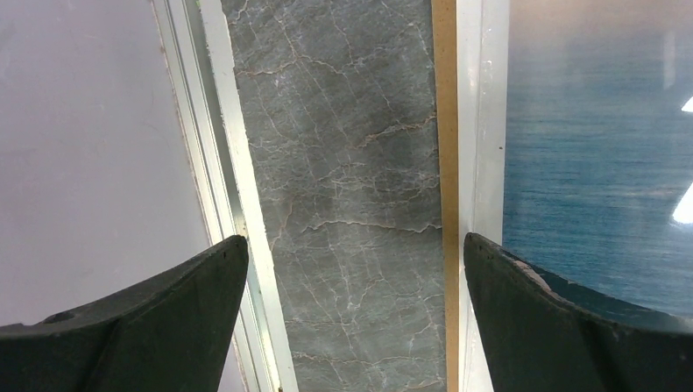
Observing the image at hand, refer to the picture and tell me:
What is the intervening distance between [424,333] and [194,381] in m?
0.106

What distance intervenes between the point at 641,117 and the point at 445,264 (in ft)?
0.285

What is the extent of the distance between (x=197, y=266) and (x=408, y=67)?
10.0 centimetres

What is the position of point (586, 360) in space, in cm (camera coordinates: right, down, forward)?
(4.4, 3.0, 6.8)

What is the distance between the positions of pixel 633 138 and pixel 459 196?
6.0cm

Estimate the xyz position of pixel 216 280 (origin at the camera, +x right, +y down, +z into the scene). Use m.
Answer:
(-0.040, 0.026, 0.117)

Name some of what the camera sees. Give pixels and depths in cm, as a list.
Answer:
- bare table (350, 142): 15.8 cm
- brown board (445, 160): 14.6 cm

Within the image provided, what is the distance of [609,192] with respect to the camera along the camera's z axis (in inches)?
5.03

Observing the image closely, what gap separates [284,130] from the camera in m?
0.168

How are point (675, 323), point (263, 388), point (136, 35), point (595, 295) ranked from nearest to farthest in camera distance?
point (675, 323) < point (595, 295) < point (136, 35) < point (263, 388)

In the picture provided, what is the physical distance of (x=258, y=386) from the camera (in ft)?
0.796

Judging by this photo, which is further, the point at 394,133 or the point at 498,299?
the point at 394,133

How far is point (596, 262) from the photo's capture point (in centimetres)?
13.6

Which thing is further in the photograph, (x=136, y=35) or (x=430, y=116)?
(x=136, y=35)

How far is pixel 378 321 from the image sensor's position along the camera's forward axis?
0.594 feet

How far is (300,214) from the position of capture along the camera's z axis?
0.587 feet

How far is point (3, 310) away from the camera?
6.39 inches

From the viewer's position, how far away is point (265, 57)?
161 mm
